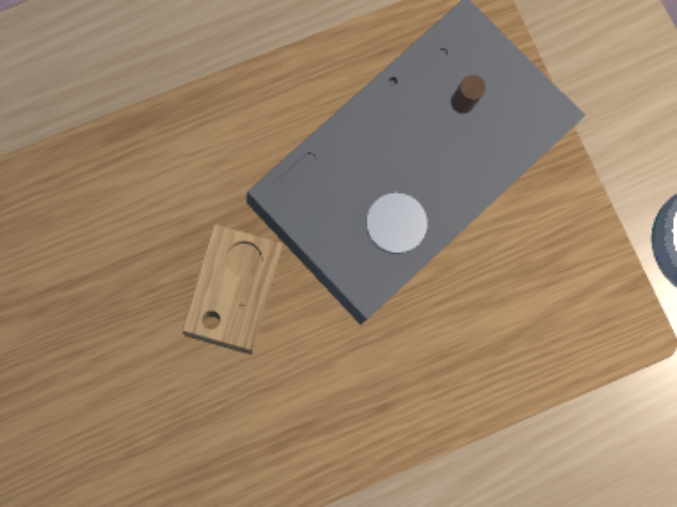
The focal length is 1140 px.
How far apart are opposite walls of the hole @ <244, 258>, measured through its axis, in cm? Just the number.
2.5

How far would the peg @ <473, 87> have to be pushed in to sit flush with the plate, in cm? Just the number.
3.5

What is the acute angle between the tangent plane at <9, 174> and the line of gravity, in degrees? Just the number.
90

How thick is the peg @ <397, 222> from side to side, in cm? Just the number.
4.2

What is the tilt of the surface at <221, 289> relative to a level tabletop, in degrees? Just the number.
0

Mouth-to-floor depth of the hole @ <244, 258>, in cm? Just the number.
1.0

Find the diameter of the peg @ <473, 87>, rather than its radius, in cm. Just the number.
1.7

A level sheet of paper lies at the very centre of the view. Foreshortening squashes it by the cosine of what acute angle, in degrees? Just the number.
11

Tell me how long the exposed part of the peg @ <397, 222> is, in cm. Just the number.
0.7

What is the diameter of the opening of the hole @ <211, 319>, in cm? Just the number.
1.3

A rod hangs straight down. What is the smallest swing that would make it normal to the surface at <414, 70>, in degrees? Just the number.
0

